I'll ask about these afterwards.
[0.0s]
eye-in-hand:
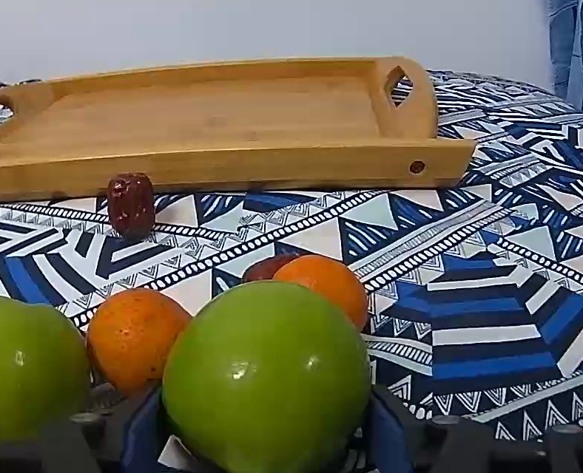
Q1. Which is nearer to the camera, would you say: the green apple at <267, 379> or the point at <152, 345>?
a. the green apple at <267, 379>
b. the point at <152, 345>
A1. a. the green apple at <267, 379>

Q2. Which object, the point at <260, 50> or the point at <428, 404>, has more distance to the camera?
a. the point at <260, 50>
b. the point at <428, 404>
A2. a. the point at <260, 50>

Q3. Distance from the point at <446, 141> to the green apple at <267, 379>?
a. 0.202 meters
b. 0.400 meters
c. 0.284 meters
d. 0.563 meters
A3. a. 0.202 meters

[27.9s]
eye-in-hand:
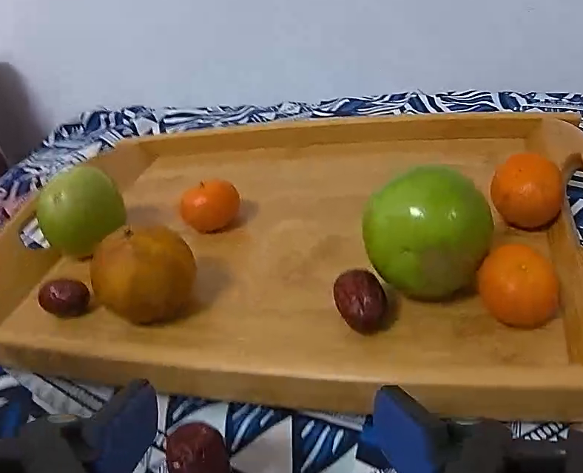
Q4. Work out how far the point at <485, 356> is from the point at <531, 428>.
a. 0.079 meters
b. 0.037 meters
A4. b. 0.037 meters

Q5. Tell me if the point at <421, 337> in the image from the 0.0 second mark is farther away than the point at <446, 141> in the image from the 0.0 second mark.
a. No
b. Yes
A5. a. No

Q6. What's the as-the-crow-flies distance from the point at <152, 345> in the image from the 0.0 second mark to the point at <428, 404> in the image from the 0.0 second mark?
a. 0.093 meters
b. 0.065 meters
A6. a. 0.093 meters

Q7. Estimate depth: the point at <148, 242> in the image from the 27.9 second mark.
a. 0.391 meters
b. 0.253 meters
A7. b. 0.253 meters

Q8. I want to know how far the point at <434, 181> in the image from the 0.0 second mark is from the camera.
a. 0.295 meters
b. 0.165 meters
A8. a. 0.295 meters

